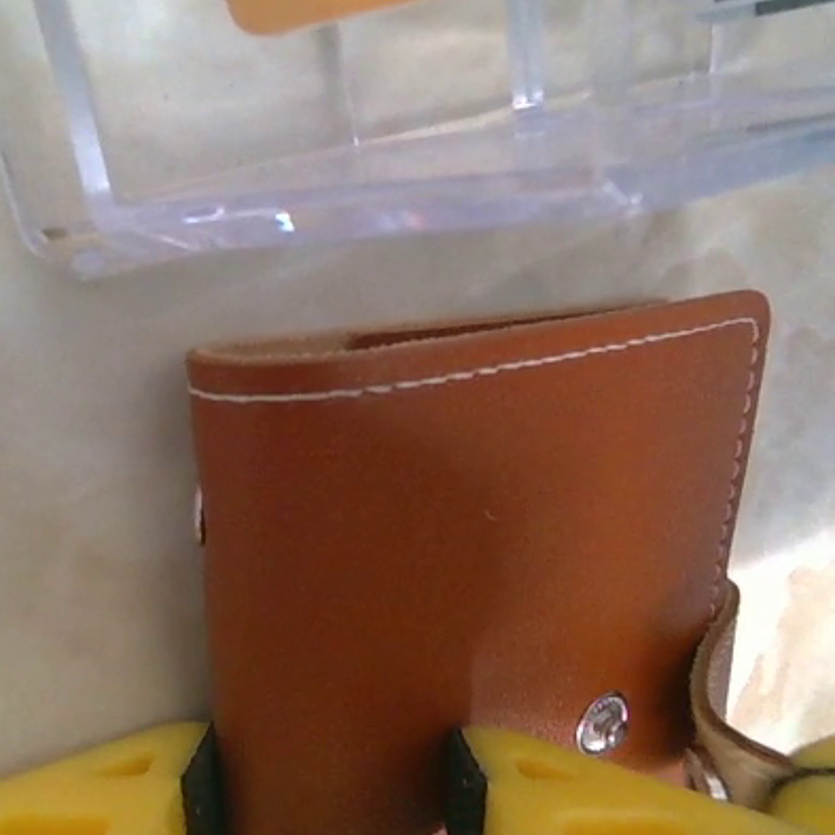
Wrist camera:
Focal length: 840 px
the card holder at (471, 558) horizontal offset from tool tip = 14 mm to the right
